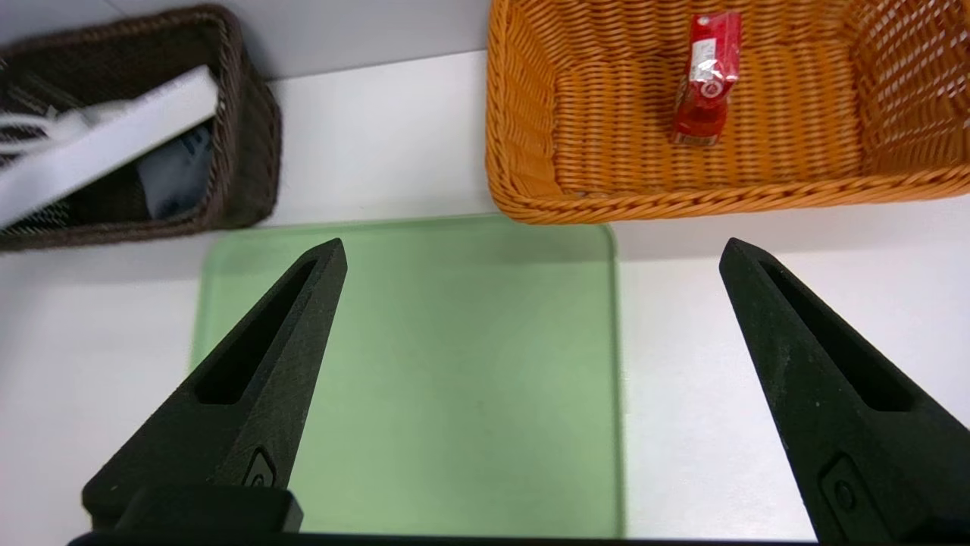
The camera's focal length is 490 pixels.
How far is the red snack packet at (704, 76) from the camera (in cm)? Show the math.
Real size ≈ 2.9 cm
Opposite edges: (687, 73), (735, 83)
Size in pixels = sqrt((735 - 687)^2 + (83 - 73)^2) = 49 px
Distance = focal length * real size / size in pixels = 490 * 2.9 / 49 = 29.0 cm
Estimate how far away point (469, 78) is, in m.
0.456
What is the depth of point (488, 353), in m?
0.395
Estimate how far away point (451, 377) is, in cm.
39.7
